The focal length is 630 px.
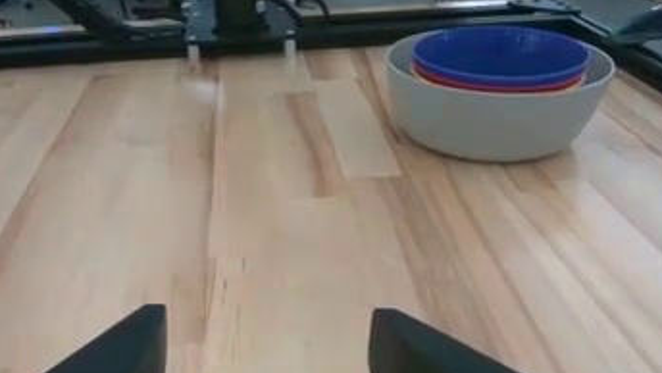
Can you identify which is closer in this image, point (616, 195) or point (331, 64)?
point (616, 195)

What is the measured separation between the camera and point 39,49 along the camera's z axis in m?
0.673

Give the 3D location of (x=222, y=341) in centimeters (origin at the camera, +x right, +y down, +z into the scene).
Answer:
(-5.4, 7.7, 30.2)

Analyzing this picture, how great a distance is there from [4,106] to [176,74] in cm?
17.5

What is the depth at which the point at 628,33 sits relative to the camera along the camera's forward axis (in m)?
0.658

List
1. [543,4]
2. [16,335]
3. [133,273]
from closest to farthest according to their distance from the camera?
1. [16,335]
2. [133,273]
3. [543,4]

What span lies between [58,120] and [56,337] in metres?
0.300

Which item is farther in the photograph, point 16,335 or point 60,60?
point 60,60

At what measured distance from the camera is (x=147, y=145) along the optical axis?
1.622ft

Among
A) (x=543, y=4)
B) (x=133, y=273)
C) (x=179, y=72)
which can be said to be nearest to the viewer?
(x=133, y=273)

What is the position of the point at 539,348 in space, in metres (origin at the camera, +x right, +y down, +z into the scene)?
(0.097, 0.078, 0.312)

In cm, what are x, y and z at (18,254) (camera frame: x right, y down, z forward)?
(-19.1, 4.1, 35.6)

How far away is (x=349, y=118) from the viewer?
55.0 cm

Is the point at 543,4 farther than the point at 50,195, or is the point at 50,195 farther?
the point at 543,4

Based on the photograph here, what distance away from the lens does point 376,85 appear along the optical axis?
0.616 meters

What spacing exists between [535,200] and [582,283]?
8.5cm

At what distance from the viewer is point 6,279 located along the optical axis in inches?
13.19

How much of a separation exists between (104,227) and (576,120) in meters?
0.333

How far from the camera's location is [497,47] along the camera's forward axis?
540 mm

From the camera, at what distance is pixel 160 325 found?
0.306 ft

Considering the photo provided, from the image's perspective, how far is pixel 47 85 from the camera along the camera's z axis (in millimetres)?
615

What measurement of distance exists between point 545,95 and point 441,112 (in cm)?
6.6

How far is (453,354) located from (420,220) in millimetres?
324
